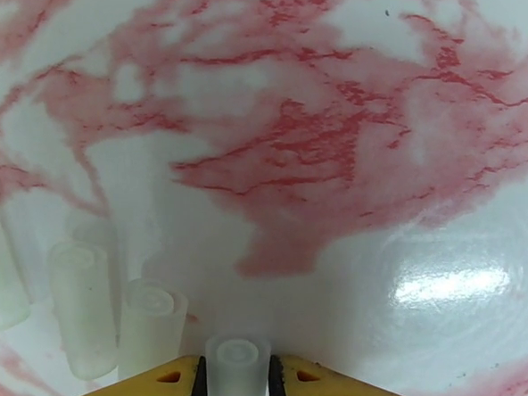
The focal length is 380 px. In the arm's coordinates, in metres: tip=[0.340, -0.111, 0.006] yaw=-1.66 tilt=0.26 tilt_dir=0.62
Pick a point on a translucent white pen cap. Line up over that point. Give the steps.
Translucent white pen cap: at (153, 309)
Going straight down, the gripper lands at: (248, 369)
Offset right in the image ≈ -0.024 m
Offset up in the image ≈ 0.017 m
Image right, in the arm's axes = (cos(yaw), sin(yaw)) = (cos(-1.66), sin(-1.66)) = (-0.089, -0.996)
Image up, in the arm's axes = (-sin(yaw), cos(yaw)) = (0.996, -0.089)
Move = offset right * image right + offset up * image up = -0.024 * (-0.089, -0.996) + 0.017 * (0.996, -0.089) = (0.019, 0.022) m
Goal = tip + move = (0.340, -0.111) + (0.019, 0.022) = (0.359, -0.089) m
Length of the move = sqrt(0.019^2 + 0.022^2) = 0.029 m
Lined up before the move (within 0.02 m)? 0.029 >= 0.02, so no
